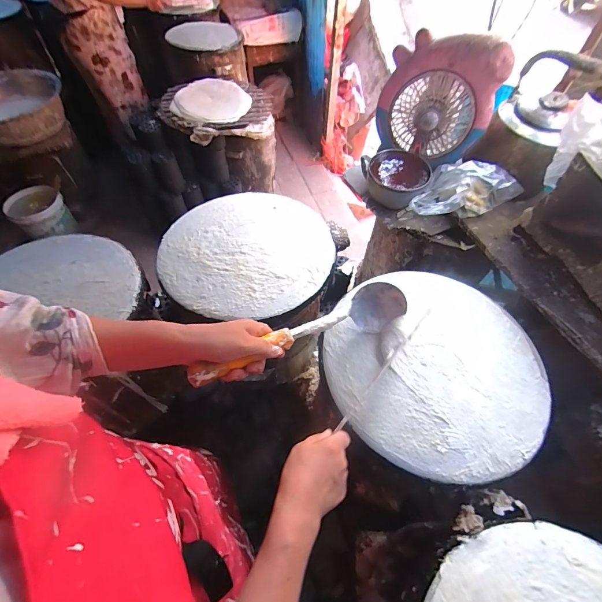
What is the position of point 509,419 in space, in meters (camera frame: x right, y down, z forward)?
(0.327, 0.186, 0.504)

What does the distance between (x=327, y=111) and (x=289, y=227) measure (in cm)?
197.0

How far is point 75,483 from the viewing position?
23.0 cm

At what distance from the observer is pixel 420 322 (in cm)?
57.4

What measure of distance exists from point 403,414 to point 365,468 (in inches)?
12.74

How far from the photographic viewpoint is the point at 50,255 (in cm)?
69.4

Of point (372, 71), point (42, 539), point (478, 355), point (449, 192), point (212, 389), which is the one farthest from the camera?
point (372, 71)

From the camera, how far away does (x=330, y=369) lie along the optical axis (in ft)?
1.811

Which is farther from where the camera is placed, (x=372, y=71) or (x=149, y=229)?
(x=372, y=71)

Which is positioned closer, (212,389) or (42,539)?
(42,539)

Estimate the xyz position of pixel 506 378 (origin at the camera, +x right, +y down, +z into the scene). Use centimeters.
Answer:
(34.4, 13.0, 53.7)

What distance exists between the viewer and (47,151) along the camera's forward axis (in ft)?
5.471

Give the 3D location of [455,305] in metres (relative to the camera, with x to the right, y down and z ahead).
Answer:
(0.286, 0.009, 0.597)

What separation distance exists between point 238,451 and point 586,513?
1134mm

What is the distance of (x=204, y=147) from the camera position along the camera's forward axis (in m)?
1.497

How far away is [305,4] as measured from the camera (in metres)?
2.205

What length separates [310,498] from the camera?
1.199 feet

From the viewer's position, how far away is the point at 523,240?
730 mm

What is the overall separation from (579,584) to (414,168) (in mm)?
852

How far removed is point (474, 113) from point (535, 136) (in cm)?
17.1

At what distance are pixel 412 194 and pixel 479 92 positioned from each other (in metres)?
0.246

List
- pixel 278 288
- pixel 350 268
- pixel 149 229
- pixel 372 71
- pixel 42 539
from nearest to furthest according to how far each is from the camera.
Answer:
pixel 42 539, pixel 278 288, pixel 350 268, pixel 149 229, pixel 372 71

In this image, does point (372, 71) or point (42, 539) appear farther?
point (372, 71)
